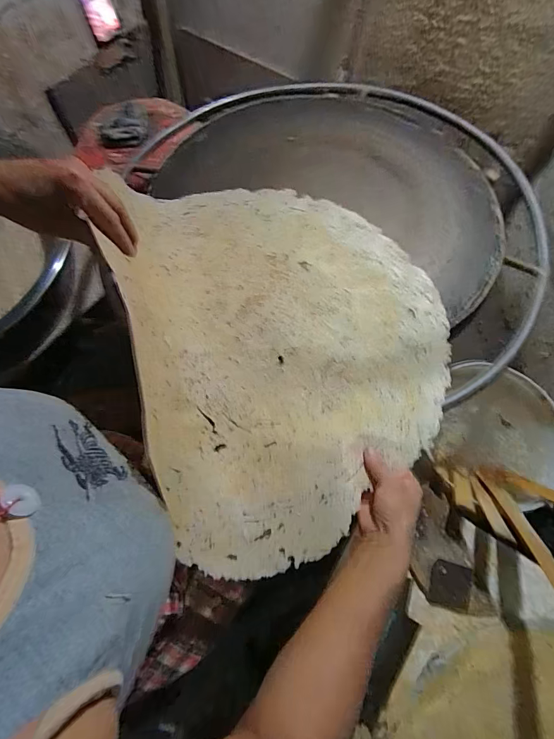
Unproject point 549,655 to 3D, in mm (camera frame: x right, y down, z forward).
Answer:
(398, 419, 528)

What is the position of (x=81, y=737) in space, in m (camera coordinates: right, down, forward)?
(-0.103, 0.194, 0.190)

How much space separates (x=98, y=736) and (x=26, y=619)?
0.248 ft

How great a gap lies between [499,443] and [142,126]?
110.5 centimetres

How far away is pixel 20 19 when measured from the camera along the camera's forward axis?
884 millimetres

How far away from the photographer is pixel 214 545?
385mm

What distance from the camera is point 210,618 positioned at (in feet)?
1.37

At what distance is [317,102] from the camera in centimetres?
79.7

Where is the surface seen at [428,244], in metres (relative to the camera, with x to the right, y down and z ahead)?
(0.262, -0.216, 0.623)

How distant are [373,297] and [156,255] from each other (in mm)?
344

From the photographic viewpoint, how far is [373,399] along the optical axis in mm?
513

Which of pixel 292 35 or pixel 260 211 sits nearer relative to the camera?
pixel 260 211

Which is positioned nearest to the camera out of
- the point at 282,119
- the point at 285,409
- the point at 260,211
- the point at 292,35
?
the point at 285,409

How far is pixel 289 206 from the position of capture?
0.65 m

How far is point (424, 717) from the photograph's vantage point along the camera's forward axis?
0.50 m

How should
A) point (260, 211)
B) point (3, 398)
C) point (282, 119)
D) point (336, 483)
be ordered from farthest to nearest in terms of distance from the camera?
point (282, 119), point (260, 211), point (336, 483), point (3, 398)

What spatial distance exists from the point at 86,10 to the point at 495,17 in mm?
1011

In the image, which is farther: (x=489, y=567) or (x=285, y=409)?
(x=489, y=567)

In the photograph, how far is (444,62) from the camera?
815 millimetres

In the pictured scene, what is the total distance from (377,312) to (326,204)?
0.23 m

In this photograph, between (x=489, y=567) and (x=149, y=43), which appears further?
(x=149, y=43)

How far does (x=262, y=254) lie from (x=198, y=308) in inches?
5.76

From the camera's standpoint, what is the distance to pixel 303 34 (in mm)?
992
